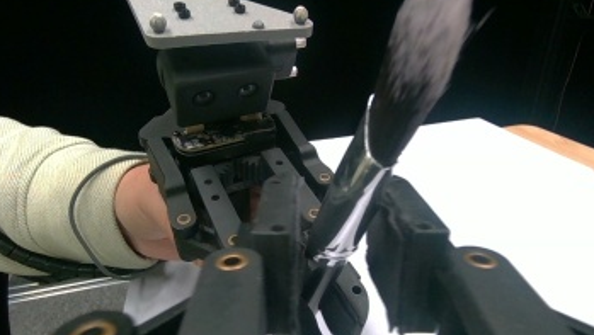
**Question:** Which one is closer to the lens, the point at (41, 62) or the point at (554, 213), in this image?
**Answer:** the point at (554, 213)

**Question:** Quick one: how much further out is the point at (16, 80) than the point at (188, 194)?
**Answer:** 650 millimeters

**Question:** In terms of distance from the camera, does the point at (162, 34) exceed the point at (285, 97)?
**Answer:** no

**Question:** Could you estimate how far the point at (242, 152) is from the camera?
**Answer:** 177 millimeters

